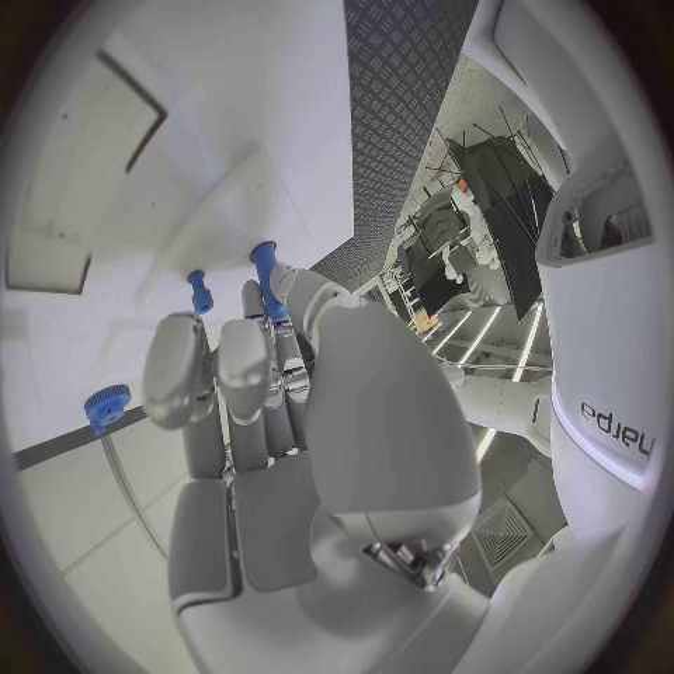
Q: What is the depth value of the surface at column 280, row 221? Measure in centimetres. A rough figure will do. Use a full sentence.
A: From where the picture was taken, the surface at column 280, row 221 is about 12 cm away.
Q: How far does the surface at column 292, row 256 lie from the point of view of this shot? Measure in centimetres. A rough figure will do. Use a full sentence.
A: In camera coordinates, the surface at column 292, row 256 has a depth of 17 cm.
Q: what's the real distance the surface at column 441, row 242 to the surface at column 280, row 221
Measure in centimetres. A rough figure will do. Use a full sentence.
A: A string stretched from the surface at column 441, row 242 to the surface at column 280, row 221 would measure 169 cm.
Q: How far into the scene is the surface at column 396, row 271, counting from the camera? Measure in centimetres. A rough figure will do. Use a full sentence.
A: Looking through the camera, the surface at column 396, row 271 is about 284 cm away.
